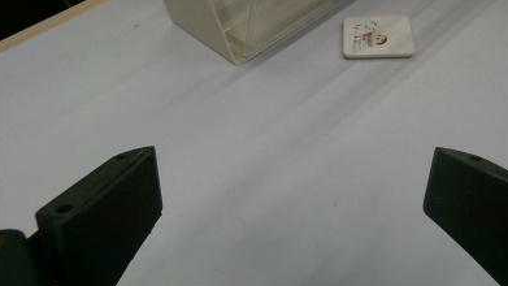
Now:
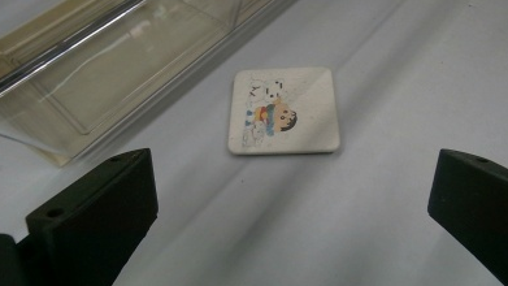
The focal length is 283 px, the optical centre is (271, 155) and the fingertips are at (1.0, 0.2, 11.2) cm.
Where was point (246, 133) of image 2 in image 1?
[354, 46]
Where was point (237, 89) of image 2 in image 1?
[346, 26]
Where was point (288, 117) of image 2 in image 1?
[381, 38]
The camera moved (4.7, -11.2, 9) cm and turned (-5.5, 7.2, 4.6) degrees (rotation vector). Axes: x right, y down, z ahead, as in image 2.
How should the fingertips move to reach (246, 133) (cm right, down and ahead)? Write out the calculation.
Match in image 1: (354, 46)
Lens distortion: small
Without the rotation = (354, 46) rotated by (5.5, -7.2, -4.6) degrees = (309, 12)
Parallax in y = 12 - 133 = -121 px
Pixels from centre = 12 - 155 = -143 px
Depth = (focal length × move down - pixels from centre × move ahead) / parallax = (283 × (-11.2) - (-143) × 9) / (-121) = (-3169.6 - (-1287)) / (-121) = -1882.6 / (-121) = 15.6 cm
Right of the camera = (x - centre x) × depth / focal length = (246 - 271) × 15.6 / 283 = -1.4 cm
Down from the camera = (y - centre y) × depth / focal length = (133 - 155) × 15.6 / 283 = -1.2 cm
From the fingertips = (right, down, depth) - fingertips = (-1.4, -1.2, 15.6) - (1.0, 0.2, 11.2) = (-2.4, -1.4, 4.4) cm
Between the fingers? no
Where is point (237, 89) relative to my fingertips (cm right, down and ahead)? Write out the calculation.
Match in image 1: (346, 26)
Lens distortion: small
Without the rotation = (346, 26) rotated by (5.5, -7.2, -4.6) degrees = (300, -9)
Parallax in y = -9 - 89 = -98 px
Pixels from centre = -9 - 155 = -164 px
Depth = (focal length × move down - pixels from centre × move ahead) / parallax = (283 × (-11.2) - (-164) × 9) / (-98) = (-3169.6 - (-1476)) / (-98) = -1693.6 / (-98) = 17.3 cm
Right of the camera = (x - centre x) × depth / focal length = (237 - 271) × 17.3 / 283 = -2.1 cm
Down from the camera = (y - centre y) × depth / focal length = (89 - 155) × 17.3 / 283 = -4.0 cm
From the fingertips = (right, down, depth) - fingertips = (-2.1, -4.0, 17.3) - (1.0, 0.2, 11.2) = (-3.1, -4.2, 6.1) cm
Between the fingers? no
